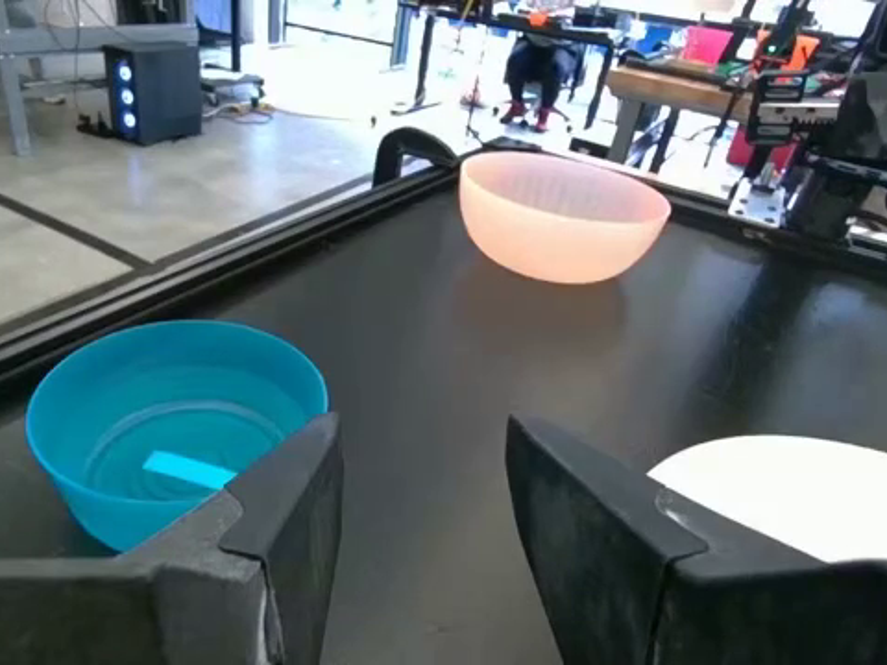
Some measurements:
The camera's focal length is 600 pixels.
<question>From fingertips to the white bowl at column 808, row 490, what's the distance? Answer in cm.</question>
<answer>16.5 cm</answer>
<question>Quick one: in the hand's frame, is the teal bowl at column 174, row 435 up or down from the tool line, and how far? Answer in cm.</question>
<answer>9.3 cm down</answer>
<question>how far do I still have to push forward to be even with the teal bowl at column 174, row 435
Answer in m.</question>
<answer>0.169 m</answer>
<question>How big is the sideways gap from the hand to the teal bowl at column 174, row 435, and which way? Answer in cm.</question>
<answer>10.9 cm left</answer>
